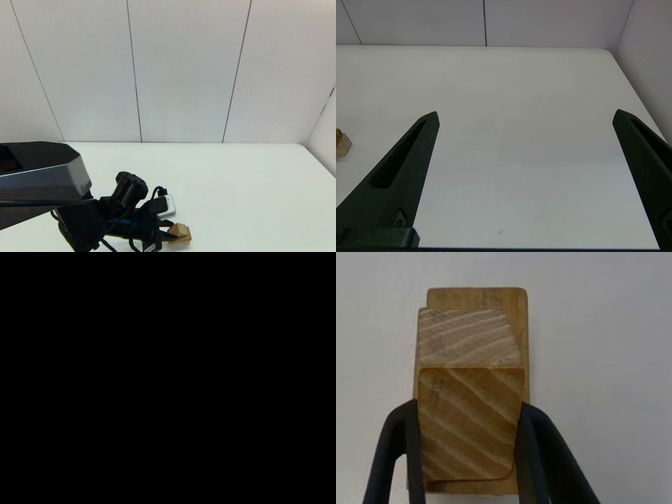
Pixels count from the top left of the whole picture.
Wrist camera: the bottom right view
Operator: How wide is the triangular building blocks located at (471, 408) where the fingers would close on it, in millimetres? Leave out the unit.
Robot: 26
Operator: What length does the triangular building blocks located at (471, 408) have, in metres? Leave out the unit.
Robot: 0.045
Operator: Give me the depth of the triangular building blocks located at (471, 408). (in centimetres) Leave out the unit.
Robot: 11.6
